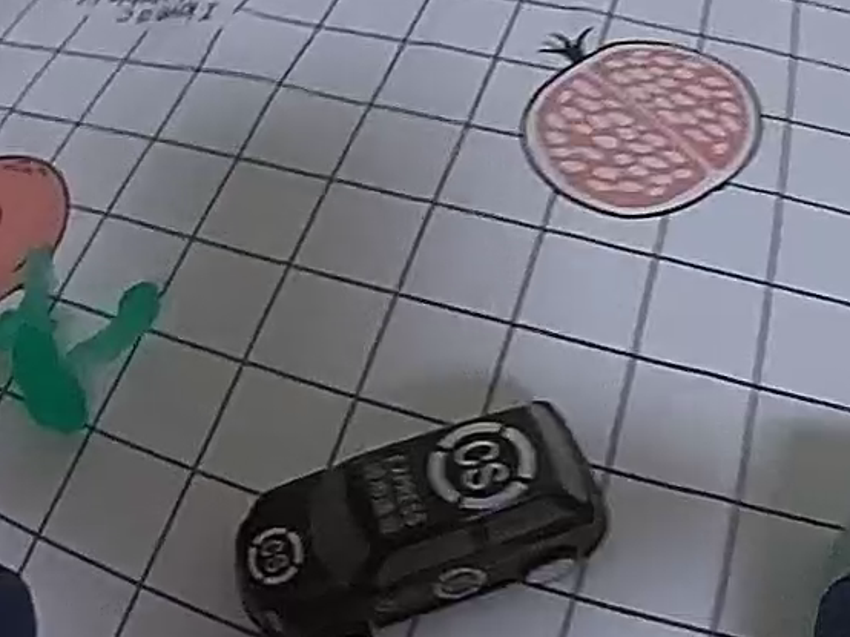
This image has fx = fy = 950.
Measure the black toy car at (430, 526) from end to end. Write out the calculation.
Physical span ≈ 7.1 cm
Edges: (240, 596), (587, 469)
Span in the image = √((587 − 240)² + (596 − 469)²) = 370 px
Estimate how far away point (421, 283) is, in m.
0.230
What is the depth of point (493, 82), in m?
0.269
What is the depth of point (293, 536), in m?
0.176
